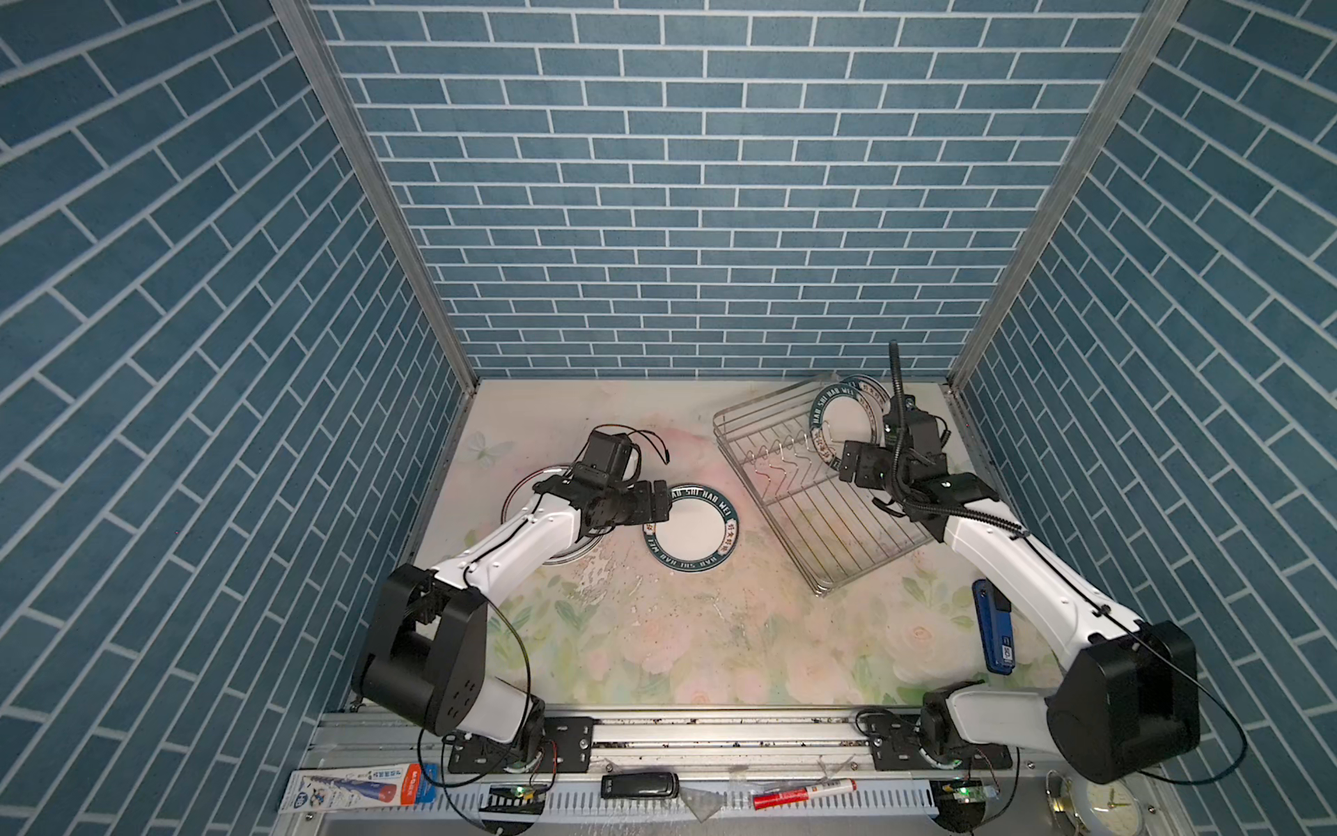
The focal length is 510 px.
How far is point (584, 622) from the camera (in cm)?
87.1
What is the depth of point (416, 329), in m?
1.05
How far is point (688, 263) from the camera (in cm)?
102.6
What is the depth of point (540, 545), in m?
0.56
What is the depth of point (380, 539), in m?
0.92
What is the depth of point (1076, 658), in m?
0.42
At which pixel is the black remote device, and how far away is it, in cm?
(633, 783), 73.8 cm
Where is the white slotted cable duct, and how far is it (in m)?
(899, 798), 0.719 m
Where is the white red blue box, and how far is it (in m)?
(409, 779), 0.710 m
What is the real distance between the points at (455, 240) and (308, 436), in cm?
45.3
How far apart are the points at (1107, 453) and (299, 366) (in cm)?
123.9
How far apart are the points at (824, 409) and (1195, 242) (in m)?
0.59
